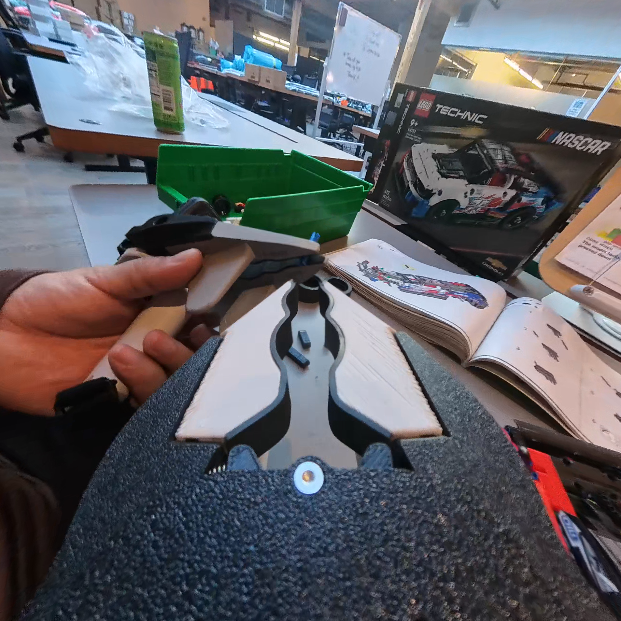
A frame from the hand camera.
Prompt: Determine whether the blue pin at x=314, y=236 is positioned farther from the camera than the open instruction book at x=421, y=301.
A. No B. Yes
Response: A

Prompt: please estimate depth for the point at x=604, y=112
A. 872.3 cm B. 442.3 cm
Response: B

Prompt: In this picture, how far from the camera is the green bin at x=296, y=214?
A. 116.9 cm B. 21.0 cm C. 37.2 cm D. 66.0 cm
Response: C

